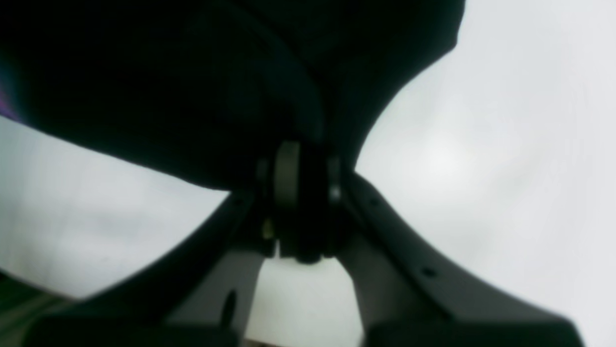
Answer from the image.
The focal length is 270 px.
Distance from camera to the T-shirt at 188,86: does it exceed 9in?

no

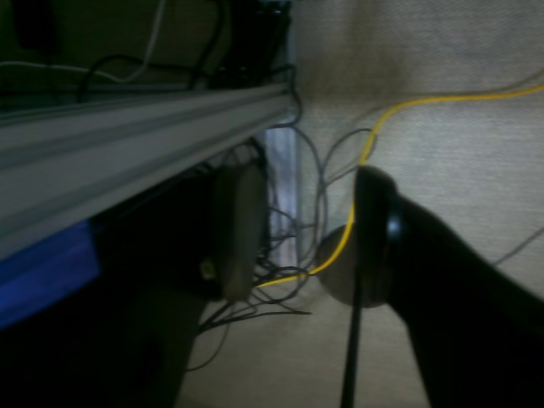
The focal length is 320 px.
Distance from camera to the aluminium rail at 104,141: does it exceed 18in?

no

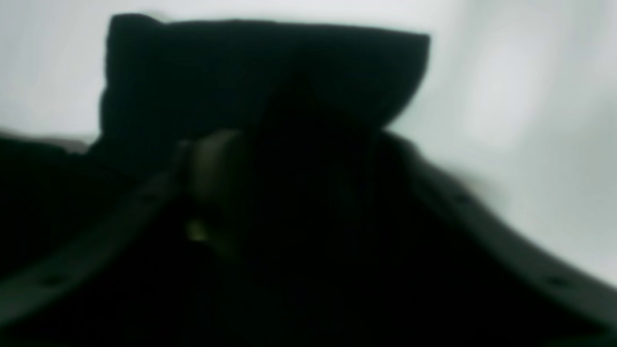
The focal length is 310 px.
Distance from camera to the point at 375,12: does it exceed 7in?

no

